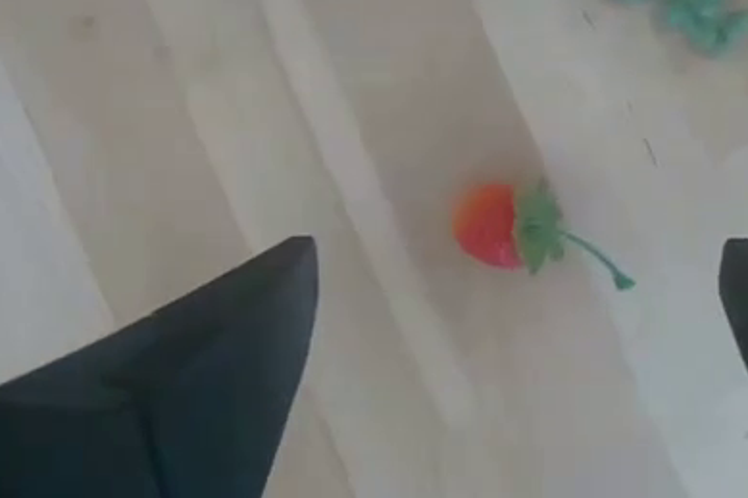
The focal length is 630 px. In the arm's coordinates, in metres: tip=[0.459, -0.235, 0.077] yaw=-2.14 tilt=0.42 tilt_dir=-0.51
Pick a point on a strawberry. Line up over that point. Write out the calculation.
Strawberry: pixel (510, 231)
Going straight down, the gripper lands at: (492, 257)
Error right in the image ~ 0.005 m
Error up in the image ~ 0.008 m
Image right, in the arm's axes = (cos(yaw), sin(yaw)) = (cos(-2.14), sin(-2.14)) = (-0.539, -0.842)
Image up, in the arm's axes = (-sin(yaw), cos(yaw)) = (0.842, -0.539)
Move = error right * image right + error up * image up = 0.005 * (-0.539, -0.842) + 0.008 * (0.842, -0.539) = (0.004, -0.009) m
Goal = tip + move = (0.459, -0.235) + (0.004, -0.009) = (0.463, -0.244) m
Length of the move = sqrt(0.004**2 + (-0.009)**2) = 0.010 m
Lined up already (within 0.02 m)? 0.010 < 0.02, so yes
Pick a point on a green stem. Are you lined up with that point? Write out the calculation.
Green stem: pixel (625, 283)
Going straight down, the gripper lands at: (492, 257)
Error right in the image ~ 0.040 m
Error up in the image ~ -0.008 m
Image right, in the arm's axes = (cos(yaw), sin(yaw)) = (cos(-2.14), sin(-2.14)) = (-0.539, -0.842)
Image up, in the arm's axes = (-sin(yaw), cos(yaw)) = (0.842, -0.539)
Move = error right * image right + error up * image up = 0.040 * (-0.539, -0.842) + (-0.008) * (0.842, -0.539) = (-0.028, -0.029) m
Goal = tip + move = (0.459, -0.235) + (-0.028, -0.029) = (0.431, -0.264) m
Length of the move = sqrt((-0.028)**2 + (-0.029)**2) = 0.040 m
Lined up (within 0.02 m)? 0.040 >= 0.02, so no
